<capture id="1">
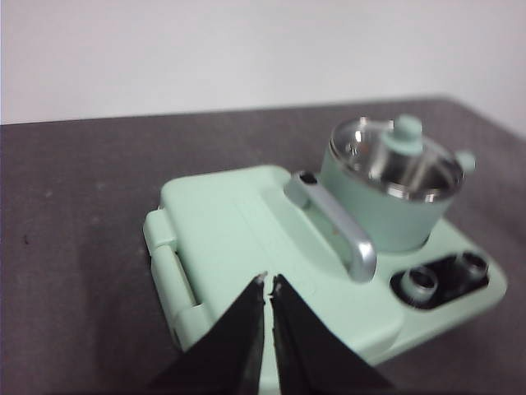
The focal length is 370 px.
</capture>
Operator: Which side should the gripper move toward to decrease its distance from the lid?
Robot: right
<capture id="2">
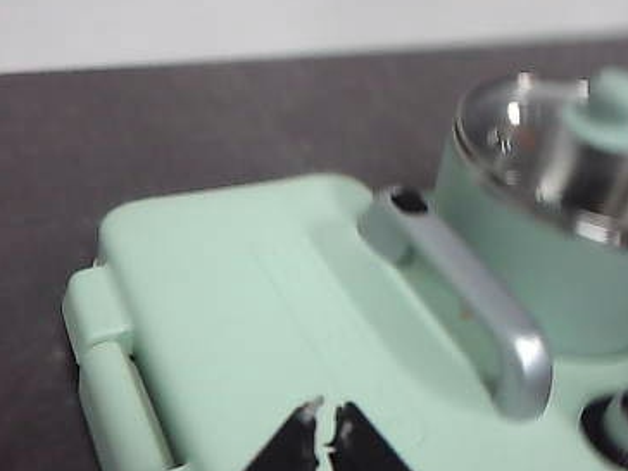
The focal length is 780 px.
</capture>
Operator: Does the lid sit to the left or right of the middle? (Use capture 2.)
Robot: right
